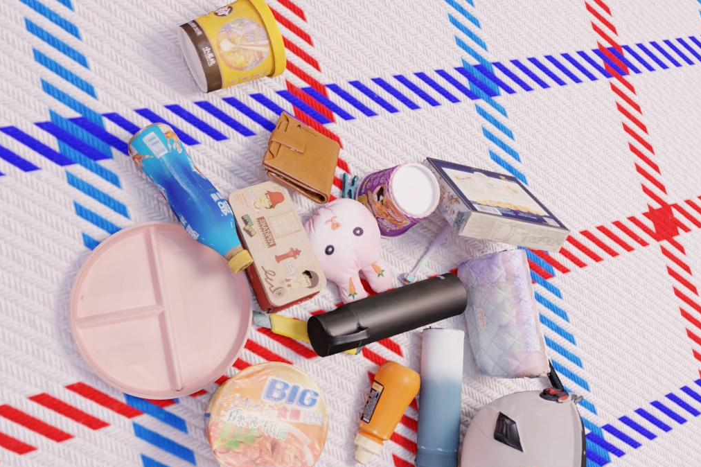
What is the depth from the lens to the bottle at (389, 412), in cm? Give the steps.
Edge pixels: (405, 366), (357, 462)
Physical size across the line of sight ≈ 15.4 cm
Size in pixels = √((405 − 357)² + (462 − 366)²) = 107 px
Focal length ≈ 640 px
Depth = focal length × physical size ÷ size in pixels = 640 × 15.4 ÷ 107 = 92.1 cm
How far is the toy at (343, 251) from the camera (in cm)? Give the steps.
Edge pixels: (328, 202), (366, 296)
Physical size across the line of sight ≈ 14.9 cm
Size in pixels = √((366 − 328)² + (296 − 202)²) = 101 px
Depth = focal length × physical size ÷ size in pixels = 640 × 14.9 ÷ 101 = 94.4 cm
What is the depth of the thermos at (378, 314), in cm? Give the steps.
Edge pixels: (309, 340), (465, 288)
Physical size across the line of sight ≈ 23.7 cm
Size in pixels = √((465 − 309)² + (340 − 288)²) = 164 px
Depth = focal length × physical size ÷ size in pixels = 640 × 23.7 ÷ 164 = 92.5 cm
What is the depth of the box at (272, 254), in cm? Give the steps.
Edge pixels: (250, 186), (296, 304)
Physical size across the line of sight ≈ 17.6 cm
Size in pixels = √((296 − 250)² + (304 − 186)²) = 127 px
Depth = focal length × physical size ÷ size in pixels = 640 × 17.6 ÷ 127 = 88.7 cm
